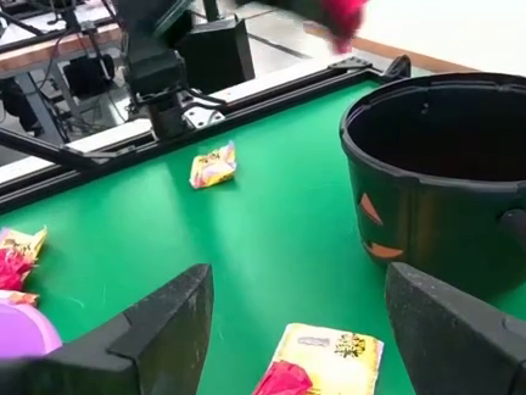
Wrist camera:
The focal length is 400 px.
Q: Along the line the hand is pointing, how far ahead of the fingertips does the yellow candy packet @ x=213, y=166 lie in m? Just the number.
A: 0.428
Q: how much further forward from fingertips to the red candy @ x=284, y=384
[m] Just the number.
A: 0.118
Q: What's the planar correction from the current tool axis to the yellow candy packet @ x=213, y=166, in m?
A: left 0.078; down 0.068
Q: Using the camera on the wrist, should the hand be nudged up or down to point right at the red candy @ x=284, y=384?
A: down
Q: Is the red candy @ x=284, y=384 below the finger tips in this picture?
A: yes
